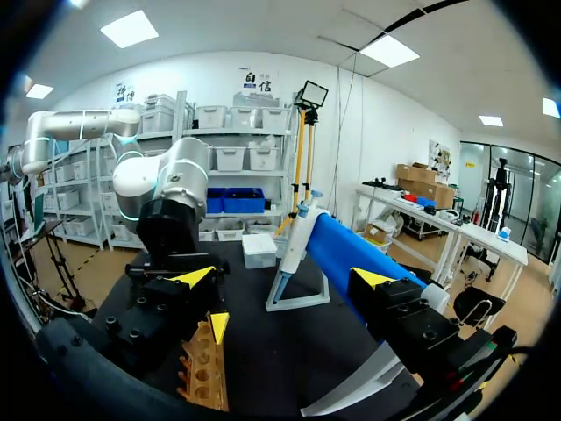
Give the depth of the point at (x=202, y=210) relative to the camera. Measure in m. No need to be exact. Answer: roughly 0.3 metres
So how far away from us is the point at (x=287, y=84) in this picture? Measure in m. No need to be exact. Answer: roughly 2.1 metres
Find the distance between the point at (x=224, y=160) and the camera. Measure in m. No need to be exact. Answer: roughly 1.6 metres
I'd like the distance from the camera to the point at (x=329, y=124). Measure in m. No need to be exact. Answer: roughly 2.4 metres
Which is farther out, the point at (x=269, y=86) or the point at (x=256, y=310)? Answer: the point at (x=269, y=86)
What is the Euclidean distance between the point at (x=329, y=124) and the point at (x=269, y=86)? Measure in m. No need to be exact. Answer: roughly 1.0 metres
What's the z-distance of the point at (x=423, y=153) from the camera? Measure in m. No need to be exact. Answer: roughly 3.0 metres
